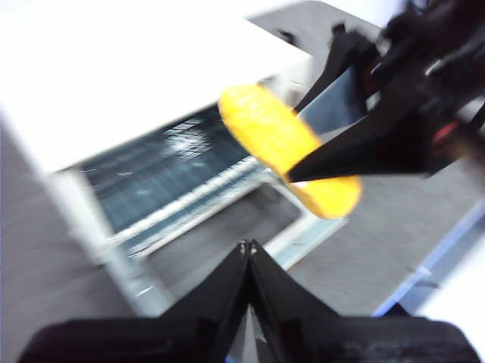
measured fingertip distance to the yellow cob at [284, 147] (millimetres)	93
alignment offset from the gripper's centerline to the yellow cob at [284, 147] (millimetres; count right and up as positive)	20, 20
